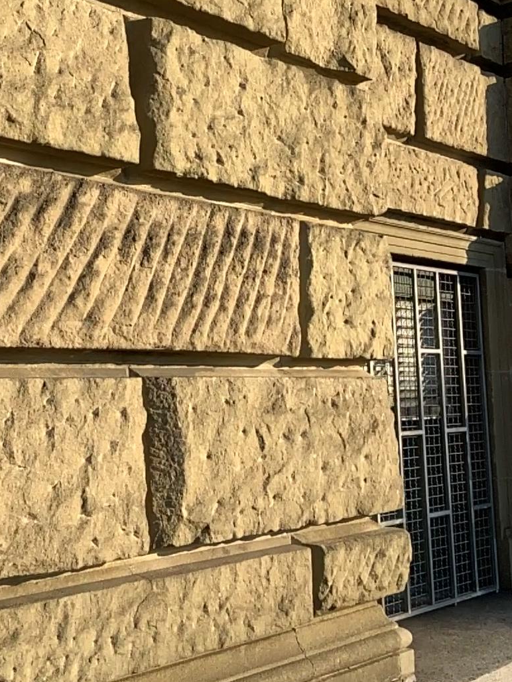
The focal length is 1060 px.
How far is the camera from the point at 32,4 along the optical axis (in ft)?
8.34

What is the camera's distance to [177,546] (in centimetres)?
288

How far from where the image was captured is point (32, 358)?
8.28 feet

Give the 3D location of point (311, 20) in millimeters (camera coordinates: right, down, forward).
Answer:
(192, -1101, 3548)

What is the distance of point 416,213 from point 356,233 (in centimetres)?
108

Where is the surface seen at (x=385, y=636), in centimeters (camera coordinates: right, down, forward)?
(42, 95, 352)

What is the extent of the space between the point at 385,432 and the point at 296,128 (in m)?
1.06

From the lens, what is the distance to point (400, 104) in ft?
14.7

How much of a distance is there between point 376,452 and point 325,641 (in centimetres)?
61

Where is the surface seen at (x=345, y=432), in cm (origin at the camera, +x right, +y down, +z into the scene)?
(29, 29, 339)

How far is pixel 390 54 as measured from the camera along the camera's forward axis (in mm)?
4404

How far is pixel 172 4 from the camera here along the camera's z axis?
2.97 metres

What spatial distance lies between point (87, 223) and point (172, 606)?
3.33 ft

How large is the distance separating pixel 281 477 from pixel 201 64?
48.7 inches

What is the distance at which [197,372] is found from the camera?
116 inches

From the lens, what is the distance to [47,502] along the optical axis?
2497mm

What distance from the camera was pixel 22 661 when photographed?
7.95ft
